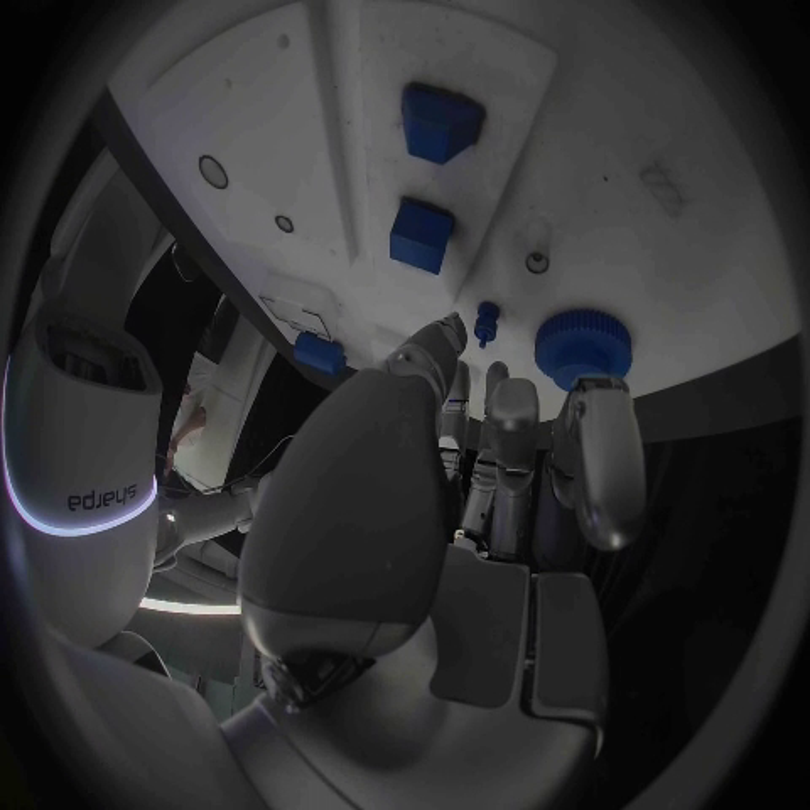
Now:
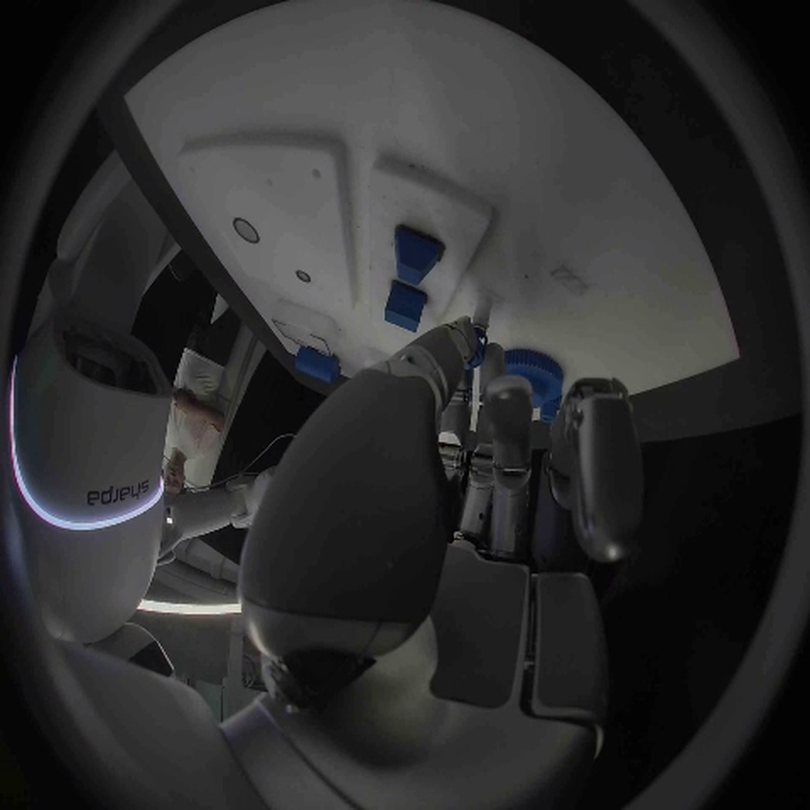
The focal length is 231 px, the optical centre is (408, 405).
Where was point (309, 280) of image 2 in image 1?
[292, 229]
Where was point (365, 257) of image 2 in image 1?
[361, 175]
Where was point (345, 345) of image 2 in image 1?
[347, 326]
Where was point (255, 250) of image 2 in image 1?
[227, 199]
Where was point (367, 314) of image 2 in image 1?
[370, 270]
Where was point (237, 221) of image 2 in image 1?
[202, 162]
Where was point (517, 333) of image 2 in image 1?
[580, 282]
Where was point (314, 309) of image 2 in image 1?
[307, 278]
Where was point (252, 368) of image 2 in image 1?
[263, 369]
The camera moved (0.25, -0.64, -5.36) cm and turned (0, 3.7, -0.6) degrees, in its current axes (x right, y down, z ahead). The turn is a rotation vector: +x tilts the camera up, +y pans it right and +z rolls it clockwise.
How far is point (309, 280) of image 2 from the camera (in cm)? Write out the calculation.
In image 1: (292, 229)
Lens distortion: too large to triangulate
Depth by eye ≈ 16.0 cm
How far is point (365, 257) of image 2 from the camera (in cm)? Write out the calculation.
In image 1: (361, 175)
Lens distortion: too large to triangulate
Depth by eye ≈ 13.3 cm
